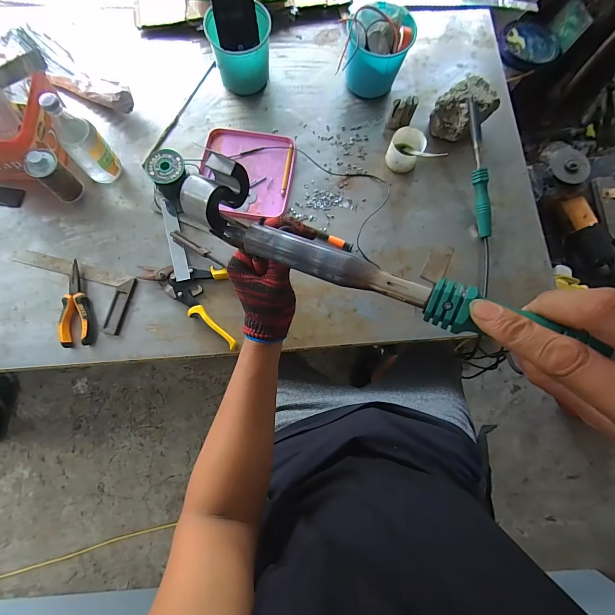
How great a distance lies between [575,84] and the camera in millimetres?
1337

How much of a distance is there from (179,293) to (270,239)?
0.40m

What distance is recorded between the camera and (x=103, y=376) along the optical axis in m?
1.26

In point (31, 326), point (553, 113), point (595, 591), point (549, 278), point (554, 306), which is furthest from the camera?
point (553, 113)

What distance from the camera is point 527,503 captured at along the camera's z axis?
129.6 cm

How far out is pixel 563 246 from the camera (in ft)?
2.80

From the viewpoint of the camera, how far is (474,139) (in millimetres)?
642

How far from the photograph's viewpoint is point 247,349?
0.39 meters

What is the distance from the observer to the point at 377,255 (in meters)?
0.65

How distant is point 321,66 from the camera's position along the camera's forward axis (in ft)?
2.42

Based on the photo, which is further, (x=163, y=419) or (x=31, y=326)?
(x=163, y=419)

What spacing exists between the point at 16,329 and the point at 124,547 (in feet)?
3.36

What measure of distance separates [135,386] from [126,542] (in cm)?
56.2

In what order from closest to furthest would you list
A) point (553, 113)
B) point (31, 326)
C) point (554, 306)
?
point (554, 306) → point (31, 326) → point (553, 113)

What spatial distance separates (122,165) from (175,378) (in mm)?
874

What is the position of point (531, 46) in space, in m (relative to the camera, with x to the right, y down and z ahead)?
(0.806, -0.941, 1.252)

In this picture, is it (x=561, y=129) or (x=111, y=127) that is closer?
(x=111, y=127)

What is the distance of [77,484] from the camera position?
3.859 ft

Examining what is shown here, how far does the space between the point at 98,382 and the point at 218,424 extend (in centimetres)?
116.1

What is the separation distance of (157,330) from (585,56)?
1.74 metres

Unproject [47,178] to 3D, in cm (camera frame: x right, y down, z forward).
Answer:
(-47.3, -23.5, 57.7)

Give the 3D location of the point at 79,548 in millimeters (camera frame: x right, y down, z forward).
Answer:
(-833, 877, 1133)

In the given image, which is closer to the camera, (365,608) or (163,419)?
(365,608)
